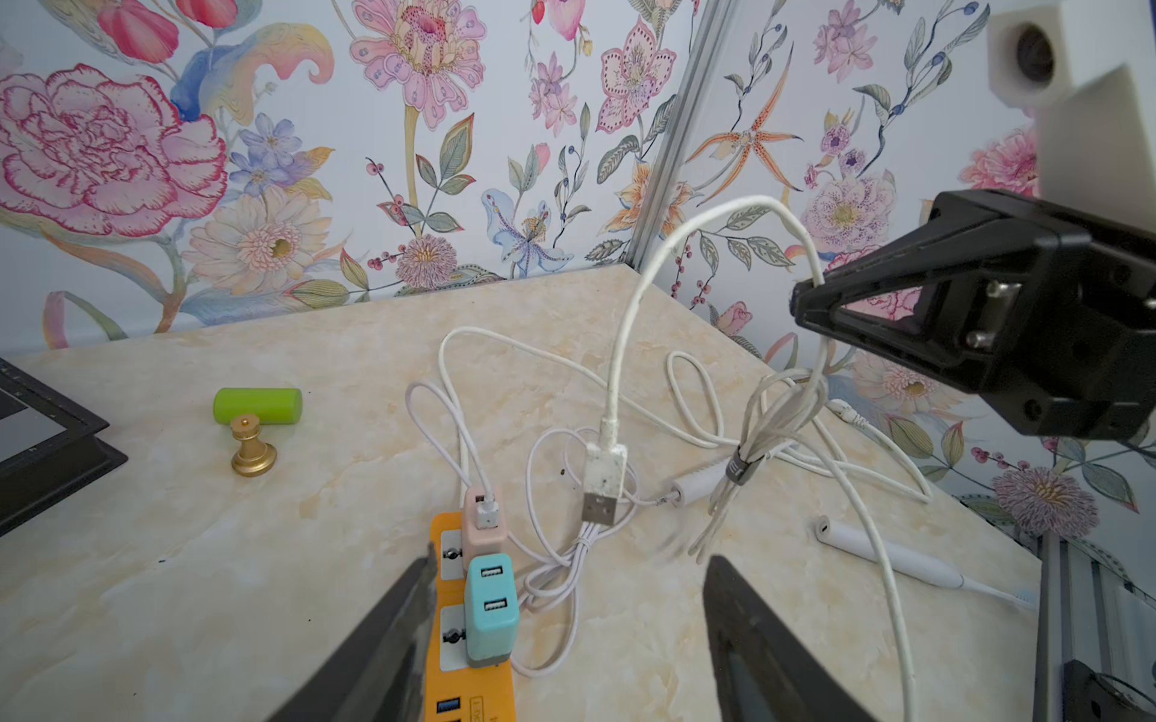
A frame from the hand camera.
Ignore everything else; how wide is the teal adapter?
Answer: Looks like 0.029m.
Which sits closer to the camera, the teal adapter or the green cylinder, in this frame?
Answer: The teal adapter, it seems.
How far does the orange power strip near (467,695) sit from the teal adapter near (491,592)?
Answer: It comes to 0.056m.
